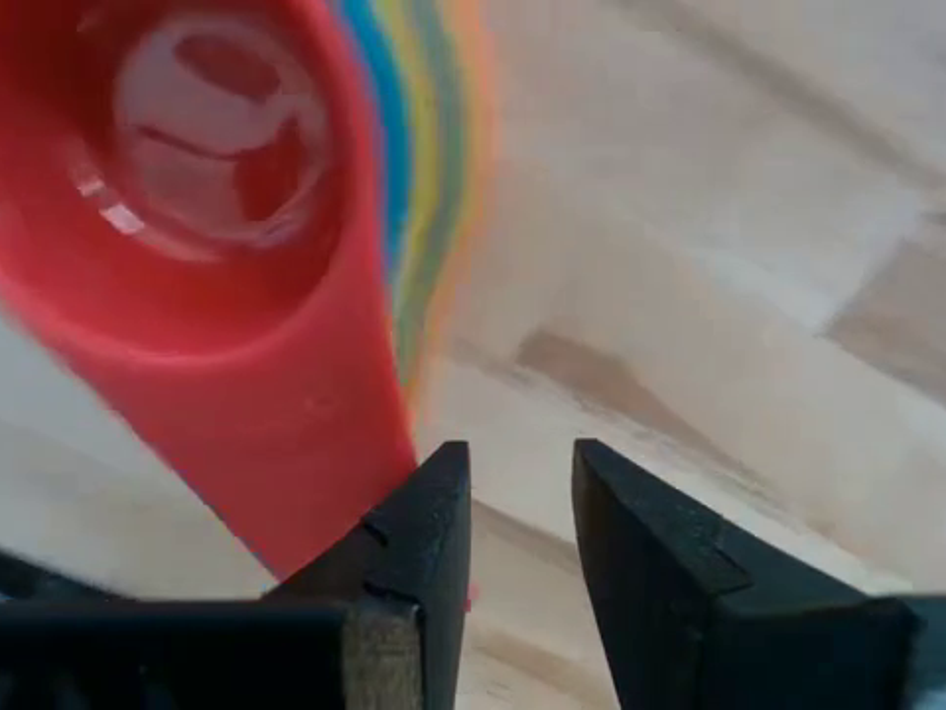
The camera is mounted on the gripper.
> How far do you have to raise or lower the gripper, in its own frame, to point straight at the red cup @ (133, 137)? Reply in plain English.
Nudge it 52 mm up.
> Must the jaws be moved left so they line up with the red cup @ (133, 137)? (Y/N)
Y.
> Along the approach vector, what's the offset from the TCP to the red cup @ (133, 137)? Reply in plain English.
48 mm more.
